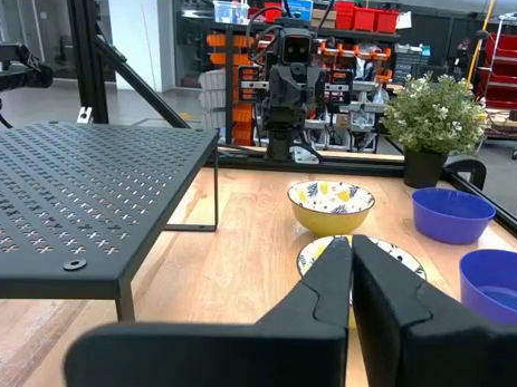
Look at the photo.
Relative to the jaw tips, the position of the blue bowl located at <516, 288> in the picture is lower.
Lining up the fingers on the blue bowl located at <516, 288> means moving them 0.221 m to the right and 0.194 m down.
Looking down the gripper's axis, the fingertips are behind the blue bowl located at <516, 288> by 0.242 m.
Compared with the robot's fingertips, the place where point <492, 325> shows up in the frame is lower.
